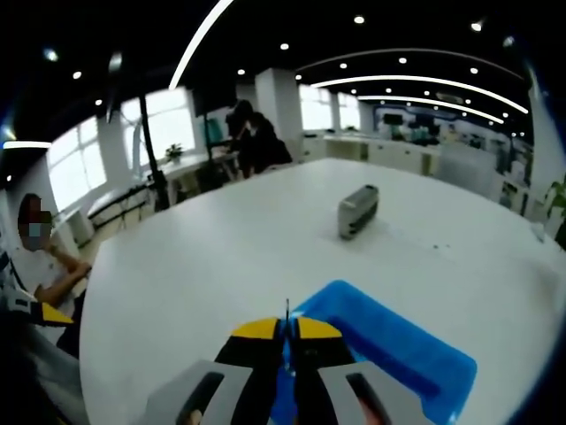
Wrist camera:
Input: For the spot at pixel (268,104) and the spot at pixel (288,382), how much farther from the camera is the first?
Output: Estimated 3.18 meters.
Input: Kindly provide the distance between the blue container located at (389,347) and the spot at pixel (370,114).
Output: Somewhere around 6.85 meters.
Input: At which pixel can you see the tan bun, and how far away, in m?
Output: I don't see a tan bun.
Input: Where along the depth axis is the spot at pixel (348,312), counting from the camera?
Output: 0.16 meters or so.
